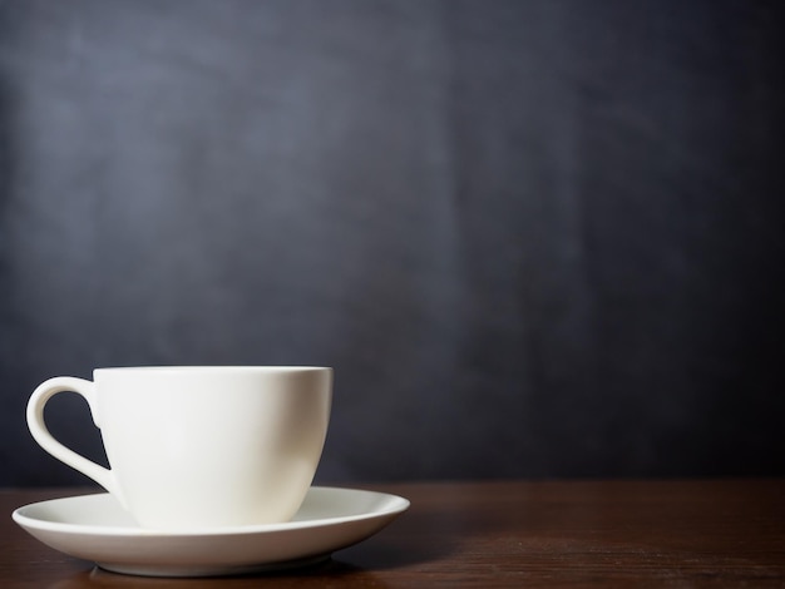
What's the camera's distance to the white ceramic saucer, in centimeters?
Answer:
51.1 centimetres.
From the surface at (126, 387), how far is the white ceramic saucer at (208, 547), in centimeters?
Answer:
8.2 centimetres.
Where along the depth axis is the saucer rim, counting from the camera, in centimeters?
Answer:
51.0 centimetres.
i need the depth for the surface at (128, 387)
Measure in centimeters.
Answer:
55.9 centimetres.
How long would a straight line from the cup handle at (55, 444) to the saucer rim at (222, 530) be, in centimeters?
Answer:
11.7 centimetres.
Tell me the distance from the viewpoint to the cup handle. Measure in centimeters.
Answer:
59.4 centimetres.
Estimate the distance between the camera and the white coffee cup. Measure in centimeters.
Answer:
55.3 centimetres.
